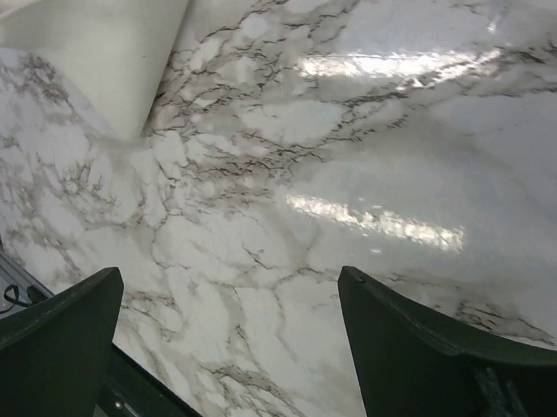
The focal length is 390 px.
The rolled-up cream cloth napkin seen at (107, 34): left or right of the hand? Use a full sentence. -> The rolled-up cream cloth napkin lies to the gripper's left.
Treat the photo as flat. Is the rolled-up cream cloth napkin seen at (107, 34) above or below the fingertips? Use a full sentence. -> The rolled-up cream cloth napkin seen at (107, 34) appears above the fingertips in the photo.
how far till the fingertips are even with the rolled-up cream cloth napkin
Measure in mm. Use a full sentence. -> Measured along the approach axis, the fingertips are short of the rolled-up cream cloth napkin by 191 millimeters.
